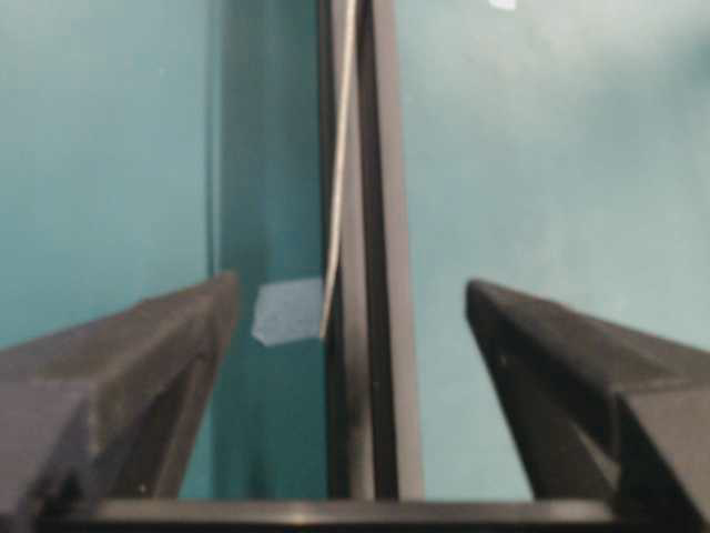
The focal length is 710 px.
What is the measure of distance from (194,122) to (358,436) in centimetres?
11.1

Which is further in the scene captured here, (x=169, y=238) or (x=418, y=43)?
(x=418, y=43)

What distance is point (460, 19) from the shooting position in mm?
264

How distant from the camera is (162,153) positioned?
0.215 meters

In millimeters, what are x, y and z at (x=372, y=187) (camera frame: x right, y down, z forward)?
(8, -21, 193)

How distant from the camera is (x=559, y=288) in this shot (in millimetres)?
241

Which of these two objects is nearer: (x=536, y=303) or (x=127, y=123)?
(x=536, y=303)

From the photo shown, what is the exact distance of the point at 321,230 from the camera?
202 mm

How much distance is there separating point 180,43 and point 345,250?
96 millimetres

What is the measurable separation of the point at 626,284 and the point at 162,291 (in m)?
0.159

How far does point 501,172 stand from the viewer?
249 millimetres

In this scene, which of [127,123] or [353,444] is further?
[127,123]

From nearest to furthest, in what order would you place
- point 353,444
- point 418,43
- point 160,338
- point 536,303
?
1. point 160,338
2. point 536,303
3. point 353,444
4. point 418,43

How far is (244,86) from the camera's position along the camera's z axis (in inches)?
9.03

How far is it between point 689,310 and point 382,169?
13.7cm

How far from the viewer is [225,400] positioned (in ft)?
0.650

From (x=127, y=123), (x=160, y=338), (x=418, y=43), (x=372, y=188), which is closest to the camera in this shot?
(x=160, y=338)

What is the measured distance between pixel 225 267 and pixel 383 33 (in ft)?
0.272

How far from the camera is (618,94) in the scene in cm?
27.5

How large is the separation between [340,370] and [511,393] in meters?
0.052

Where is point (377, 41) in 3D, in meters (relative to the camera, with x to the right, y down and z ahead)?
(0.010, -0.064, 0.205)

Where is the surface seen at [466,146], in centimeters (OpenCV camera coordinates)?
(4.3, -4.1, 24.8)

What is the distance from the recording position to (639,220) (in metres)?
0.260
